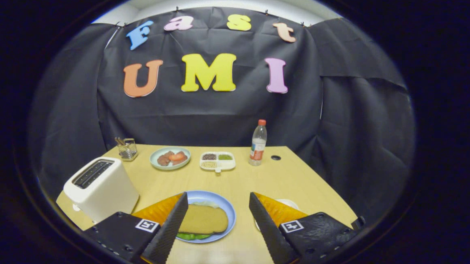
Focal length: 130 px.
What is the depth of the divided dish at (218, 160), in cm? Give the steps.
True span ≈ 16.7 cm
Edges: (199, 162), (235, 162)
Apparent span = 235 - 199 = 36 px
Depth = focal length · true span / apparent span = 130 · 16.7 / 36 = 60.3 cm
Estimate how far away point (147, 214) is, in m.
0.078
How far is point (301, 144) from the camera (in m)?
0.967
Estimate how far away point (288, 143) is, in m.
0.975
